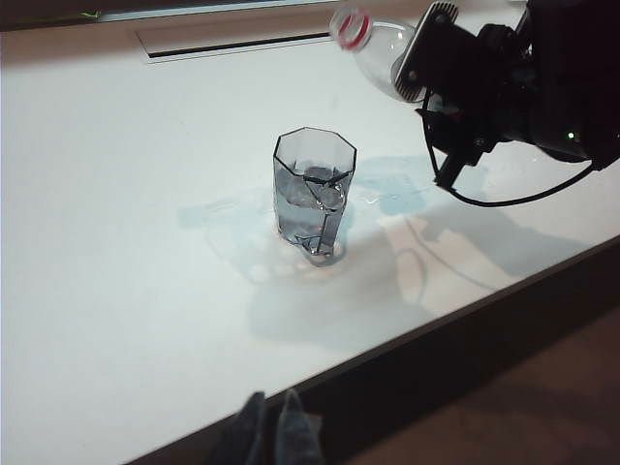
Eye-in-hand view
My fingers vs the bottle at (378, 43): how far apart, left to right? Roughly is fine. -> It's 6 cm right.
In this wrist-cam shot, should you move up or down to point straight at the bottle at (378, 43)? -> I'd say up.
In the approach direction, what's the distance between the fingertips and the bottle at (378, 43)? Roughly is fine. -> Close to 35 cm.
